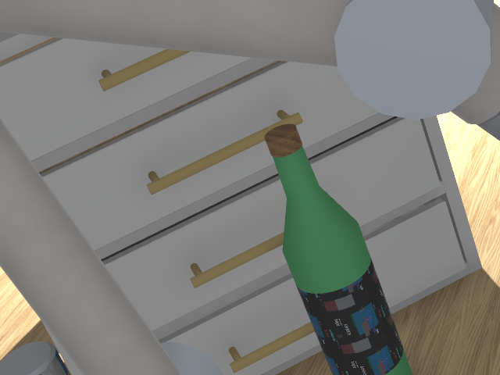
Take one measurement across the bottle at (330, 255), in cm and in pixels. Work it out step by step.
Real size ≈ 7.4 cm
Opposite edges: (290, 270), (365, 243)
Size in pixels = sqrt((365 - 290)^2 + (270 - 243)^2) = 80 px
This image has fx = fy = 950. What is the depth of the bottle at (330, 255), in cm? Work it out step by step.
Distance from the camera = focal length * real size / size in pixels = 950 * 7.4 / 80 = 87.9 cm
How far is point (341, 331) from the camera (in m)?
0.90
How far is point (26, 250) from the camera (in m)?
0.78
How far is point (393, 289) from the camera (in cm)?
104.7
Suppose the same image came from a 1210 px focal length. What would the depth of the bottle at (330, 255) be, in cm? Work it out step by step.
Distance from the camera = focal length * real size / size in pixels = 1210 * 7.4 / 80 = 111.9 cm
